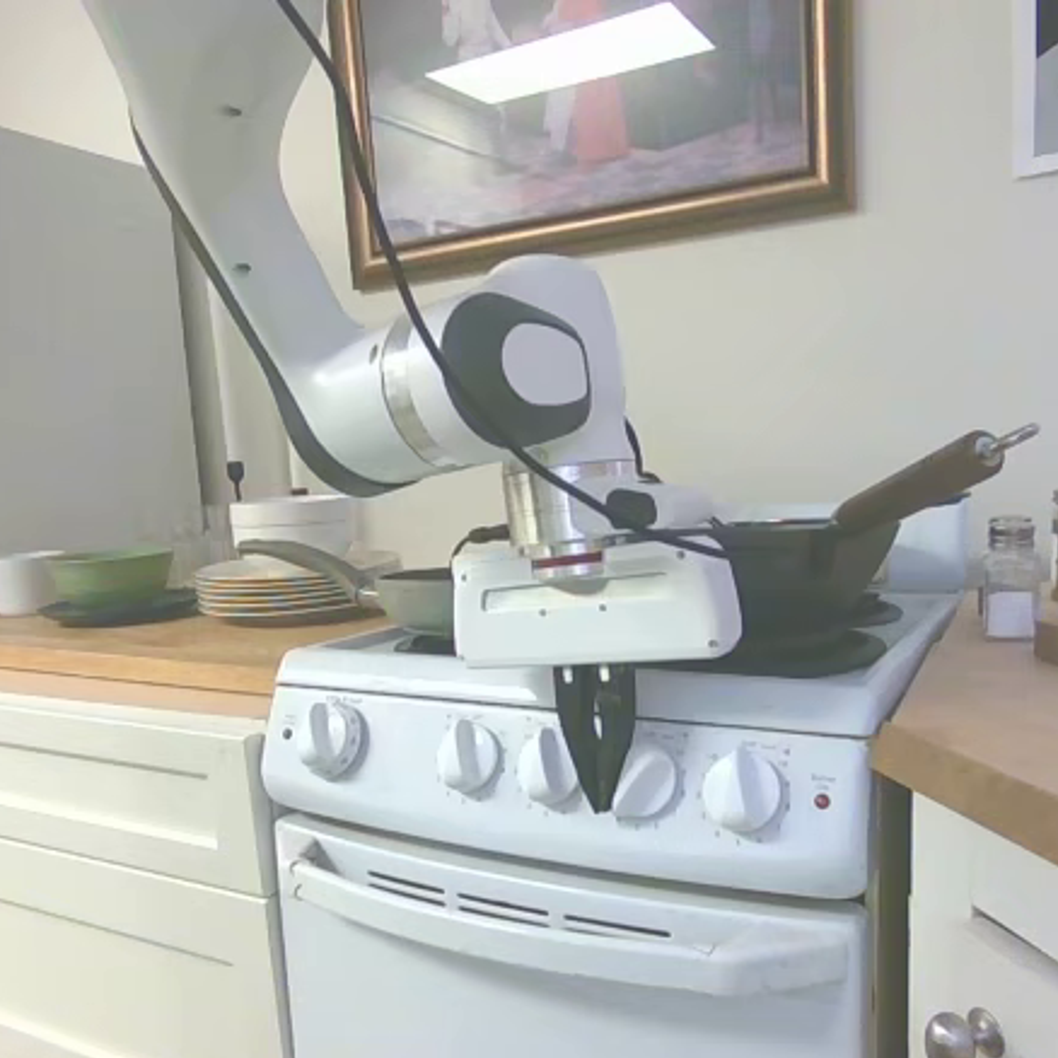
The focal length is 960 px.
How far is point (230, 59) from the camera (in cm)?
42.1
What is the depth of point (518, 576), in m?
0.627
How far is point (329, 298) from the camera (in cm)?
57.0
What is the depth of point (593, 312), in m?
0.585
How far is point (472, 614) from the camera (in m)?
0.650
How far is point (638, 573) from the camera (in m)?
0.584
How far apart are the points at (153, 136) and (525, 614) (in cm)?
33.5
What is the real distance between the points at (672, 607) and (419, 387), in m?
0.194
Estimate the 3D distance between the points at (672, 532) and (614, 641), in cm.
7.8
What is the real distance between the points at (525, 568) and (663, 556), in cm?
10.2
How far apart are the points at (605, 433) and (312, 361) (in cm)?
17.7
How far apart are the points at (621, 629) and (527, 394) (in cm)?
16.1
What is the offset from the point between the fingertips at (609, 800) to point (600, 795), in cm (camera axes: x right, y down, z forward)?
-0.6, -0.4, -0.5
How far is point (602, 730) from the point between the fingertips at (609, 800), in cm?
5.1
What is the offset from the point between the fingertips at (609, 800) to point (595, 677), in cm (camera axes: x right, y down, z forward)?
-1.0, -8.2, -1.7
